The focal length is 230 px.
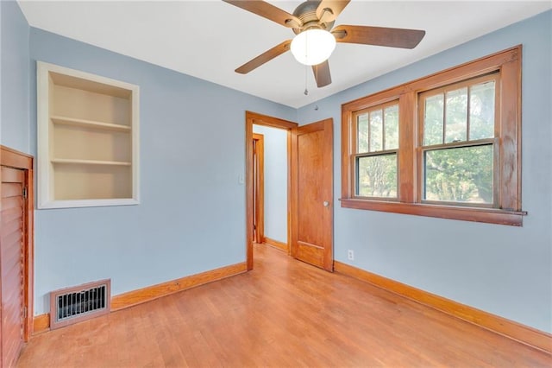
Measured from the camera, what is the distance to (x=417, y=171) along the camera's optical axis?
2400 millimetres

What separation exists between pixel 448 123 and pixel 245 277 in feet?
9.26

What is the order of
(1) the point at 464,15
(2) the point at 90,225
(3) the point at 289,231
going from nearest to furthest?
(1) the point at 464,15 → (2) the point at 90,225 → (3) the point at 289,231

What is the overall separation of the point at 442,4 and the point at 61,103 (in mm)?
3244

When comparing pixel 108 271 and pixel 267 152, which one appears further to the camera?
pixel 267 152

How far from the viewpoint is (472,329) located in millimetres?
1897

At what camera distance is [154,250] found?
241cm

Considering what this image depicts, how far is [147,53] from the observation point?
222cm

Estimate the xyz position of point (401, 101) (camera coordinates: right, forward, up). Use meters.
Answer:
(1.37, 2.49, 0.90)

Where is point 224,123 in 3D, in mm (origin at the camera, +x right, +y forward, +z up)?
(-663, 2957, 786)

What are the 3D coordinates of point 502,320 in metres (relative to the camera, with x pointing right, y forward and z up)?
(1.82, 1.84, -1.10)

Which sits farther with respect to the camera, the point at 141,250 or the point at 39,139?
the point at 141,250

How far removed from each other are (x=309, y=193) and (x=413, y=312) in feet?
6.21

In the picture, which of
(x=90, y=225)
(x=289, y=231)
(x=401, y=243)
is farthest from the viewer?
(x=289, y=231)

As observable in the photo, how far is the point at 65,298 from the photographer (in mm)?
1952

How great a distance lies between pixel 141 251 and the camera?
7.64ft

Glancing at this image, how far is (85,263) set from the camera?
2.05m

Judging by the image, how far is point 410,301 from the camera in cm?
233

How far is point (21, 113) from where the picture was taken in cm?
168

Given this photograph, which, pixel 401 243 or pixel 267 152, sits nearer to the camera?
pixel 401 243

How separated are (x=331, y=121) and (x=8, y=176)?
312cm

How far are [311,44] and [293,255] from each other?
3129mm

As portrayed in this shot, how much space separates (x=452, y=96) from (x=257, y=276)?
9.59 ft
